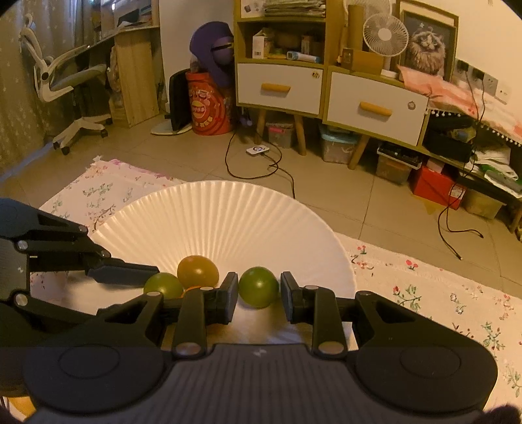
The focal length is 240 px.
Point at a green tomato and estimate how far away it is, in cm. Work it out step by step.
Pixel: (258, 283)
Opposite edges: (245, 271), (271, 303)
Apparent size = √((271 - 245)² + (303 - 271)²) = 41 px
Actual size ≈ 2.6 cm
Distance = focal length × actual size / apparent size = 240 × 2.6 / 41 = 15.2 cm
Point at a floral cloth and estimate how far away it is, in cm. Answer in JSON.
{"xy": [436, 290], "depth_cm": 17.5}
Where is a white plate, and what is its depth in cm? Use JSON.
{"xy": [243, 225], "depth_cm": 21.1}
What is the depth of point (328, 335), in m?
0.063
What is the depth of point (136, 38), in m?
1.098
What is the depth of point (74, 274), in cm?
14.5
